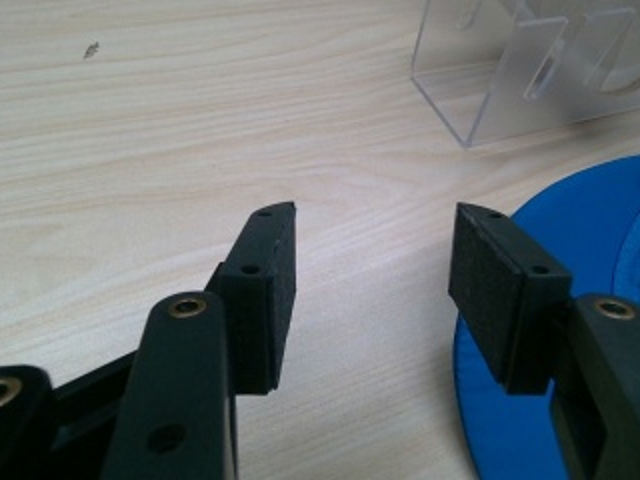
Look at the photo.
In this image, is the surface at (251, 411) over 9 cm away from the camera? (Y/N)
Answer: Y
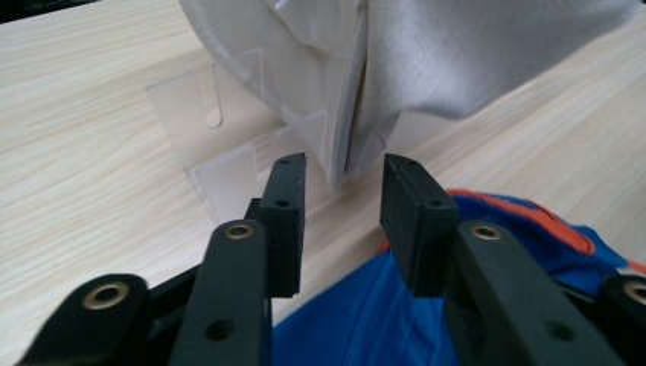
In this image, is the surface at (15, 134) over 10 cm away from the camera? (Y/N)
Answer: Y
